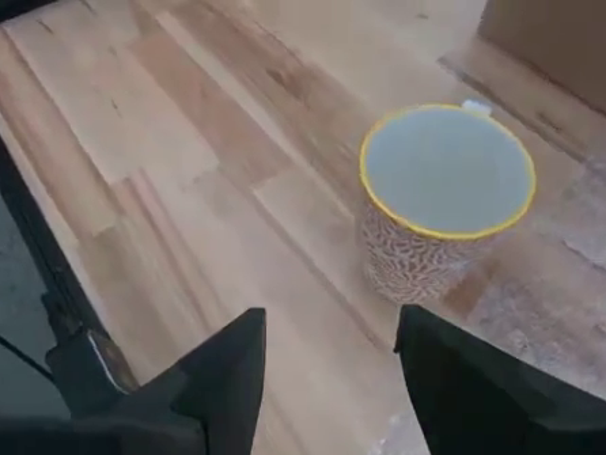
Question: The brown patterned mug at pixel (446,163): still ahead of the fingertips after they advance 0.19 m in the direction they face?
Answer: no

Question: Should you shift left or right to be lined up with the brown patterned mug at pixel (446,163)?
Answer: I'm going with right.

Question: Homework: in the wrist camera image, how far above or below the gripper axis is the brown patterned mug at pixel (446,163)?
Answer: Roughly 0.016 m up.

